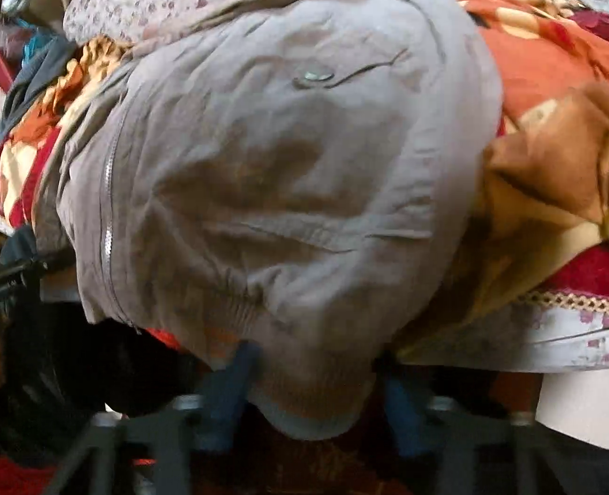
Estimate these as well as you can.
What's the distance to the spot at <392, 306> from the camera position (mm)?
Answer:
roughly 87 mm
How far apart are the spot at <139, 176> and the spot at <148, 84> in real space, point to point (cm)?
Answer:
roughly 8.4 cm
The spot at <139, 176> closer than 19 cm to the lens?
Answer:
yes
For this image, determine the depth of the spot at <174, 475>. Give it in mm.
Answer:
roughly 40 mm
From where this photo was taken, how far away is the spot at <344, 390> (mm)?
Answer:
roughly 97 mm
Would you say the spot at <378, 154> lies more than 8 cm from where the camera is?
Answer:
yes
